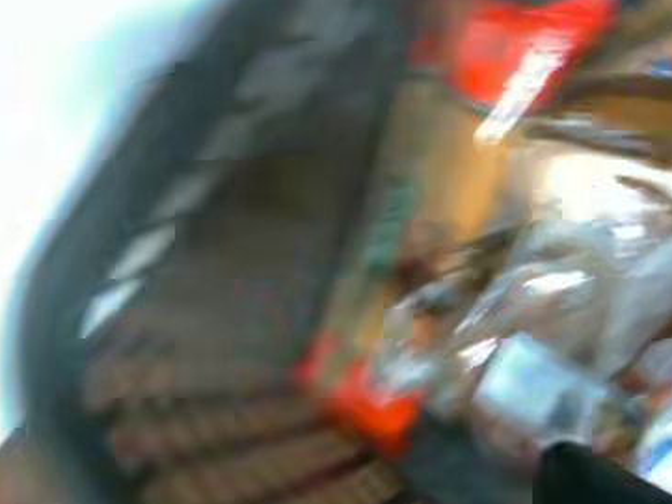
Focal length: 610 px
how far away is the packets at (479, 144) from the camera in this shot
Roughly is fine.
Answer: 331 millimeters
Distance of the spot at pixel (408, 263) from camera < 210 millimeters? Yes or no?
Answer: no
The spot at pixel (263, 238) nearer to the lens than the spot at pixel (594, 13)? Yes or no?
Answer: no
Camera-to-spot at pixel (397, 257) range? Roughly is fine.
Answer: 370 millimeters
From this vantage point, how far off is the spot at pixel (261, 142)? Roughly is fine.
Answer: 335 millimeters
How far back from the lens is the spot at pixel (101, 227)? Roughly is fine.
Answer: 303 millimeters
